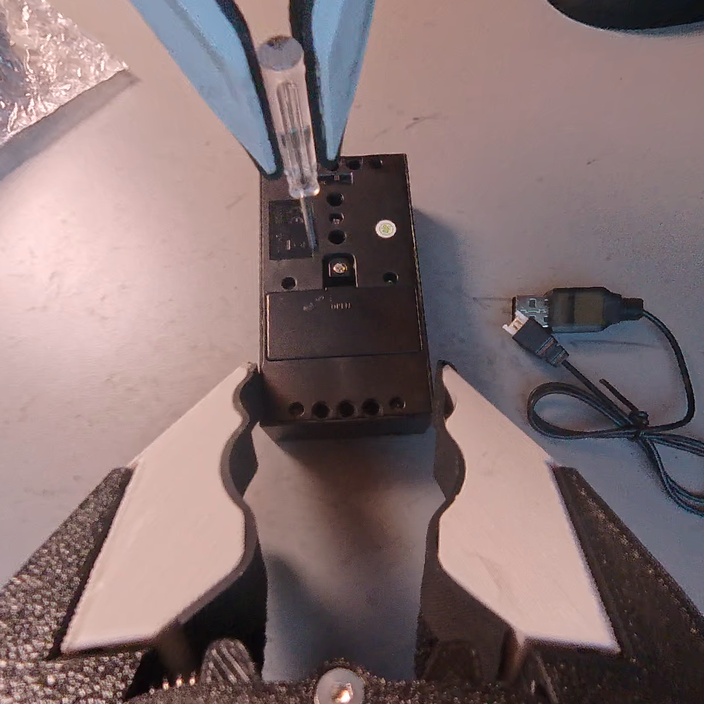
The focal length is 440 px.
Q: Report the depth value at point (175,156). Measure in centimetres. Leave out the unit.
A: 21.3
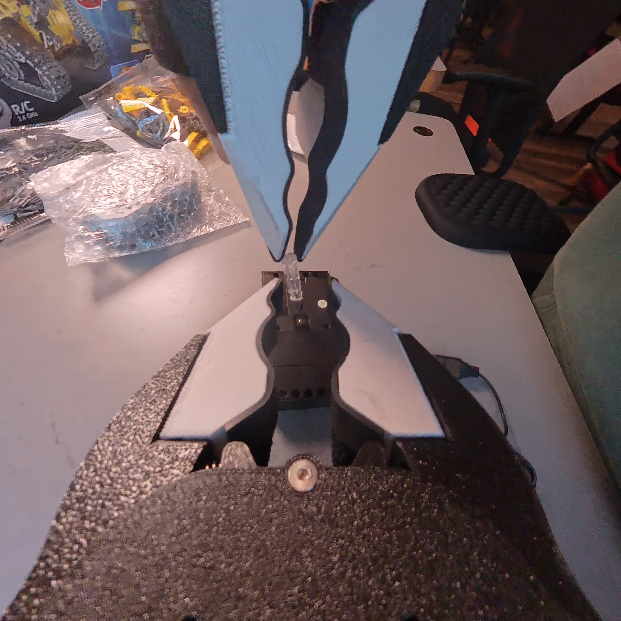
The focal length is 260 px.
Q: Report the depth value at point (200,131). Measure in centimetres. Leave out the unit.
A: 33.3
